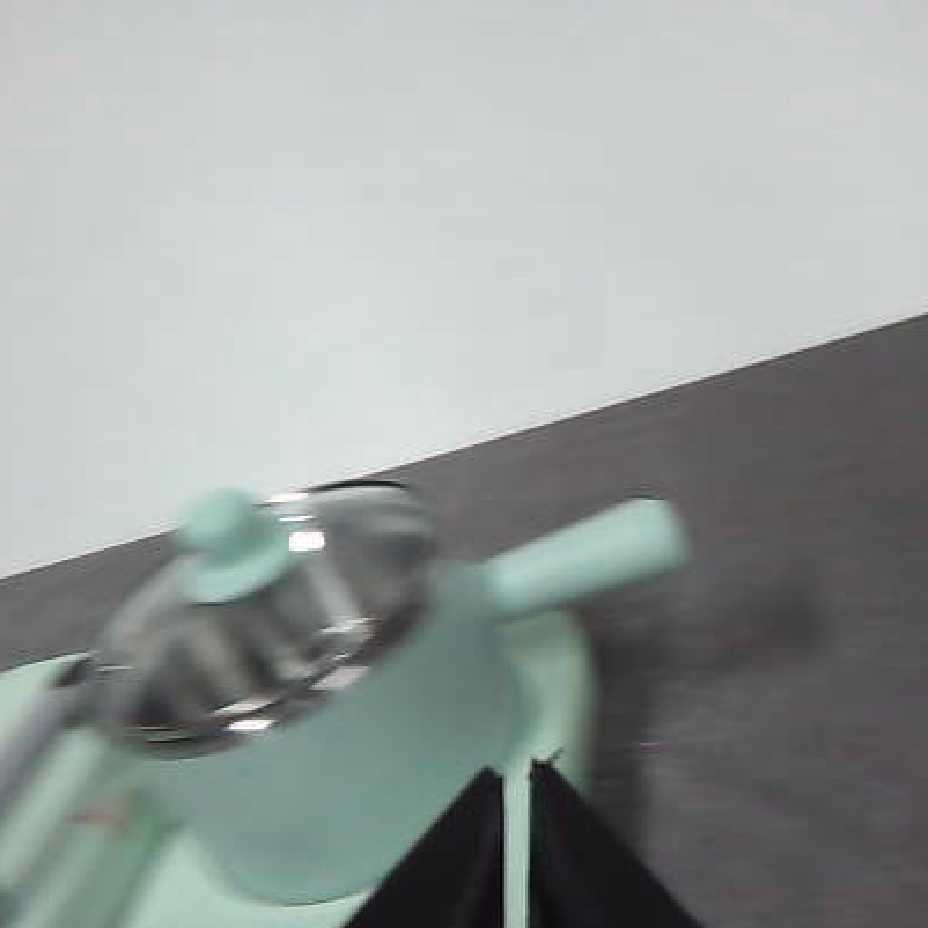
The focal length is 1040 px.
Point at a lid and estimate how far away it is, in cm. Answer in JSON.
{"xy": [285, 595], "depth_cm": 40.6}
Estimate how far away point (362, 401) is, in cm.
83.8
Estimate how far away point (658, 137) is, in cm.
69.3
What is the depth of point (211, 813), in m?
0.38
